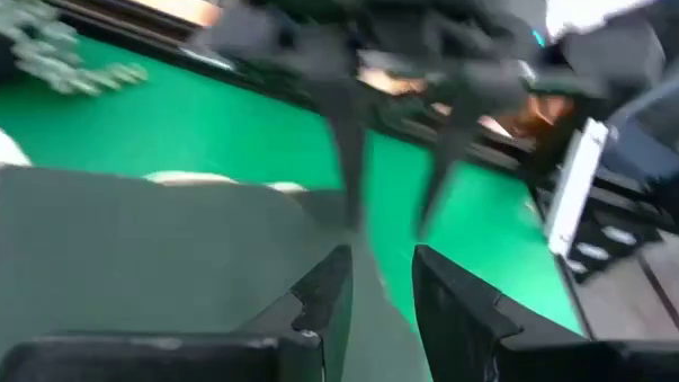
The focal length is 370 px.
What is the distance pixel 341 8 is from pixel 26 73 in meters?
0.327

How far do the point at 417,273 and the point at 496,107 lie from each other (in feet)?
0.277

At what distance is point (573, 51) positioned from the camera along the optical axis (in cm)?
13.6

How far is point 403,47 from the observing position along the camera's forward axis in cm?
15.0

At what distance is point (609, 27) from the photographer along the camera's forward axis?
135 mm

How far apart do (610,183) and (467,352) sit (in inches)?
22.22

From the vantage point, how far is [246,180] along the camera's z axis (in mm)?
327

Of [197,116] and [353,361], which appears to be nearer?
[353,361]

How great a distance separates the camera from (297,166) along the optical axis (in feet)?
1.180

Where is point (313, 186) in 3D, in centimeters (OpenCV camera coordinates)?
(-2.5, -0.4, 34.9)

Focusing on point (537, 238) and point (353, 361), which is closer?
point (353, 361)

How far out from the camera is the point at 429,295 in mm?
89

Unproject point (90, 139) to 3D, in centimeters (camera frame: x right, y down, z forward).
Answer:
(-20.7, -4.3, 30.2)

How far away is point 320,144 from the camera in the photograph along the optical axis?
0.394 metres

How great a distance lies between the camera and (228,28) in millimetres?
167

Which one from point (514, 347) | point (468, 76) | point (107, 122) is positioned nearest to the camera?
point (514, 347)

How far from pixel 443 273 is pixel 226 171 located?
276mm

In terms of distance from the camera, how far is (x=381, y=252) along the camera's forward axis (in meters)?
0.322

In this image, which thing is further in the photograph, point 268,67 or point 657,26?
point 657,26

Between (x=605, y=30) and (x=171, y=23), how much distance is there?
42.8 centimetres

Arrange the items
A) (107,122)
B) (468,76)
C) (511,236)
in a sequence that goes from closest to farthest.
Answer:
(468,76) → (107,122) → (511,236)

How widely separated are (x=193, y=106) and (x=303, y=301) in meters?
0.348

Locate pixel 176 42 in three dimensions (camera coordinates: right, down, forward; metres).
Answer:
(-0.179, -0.163, 0.400)
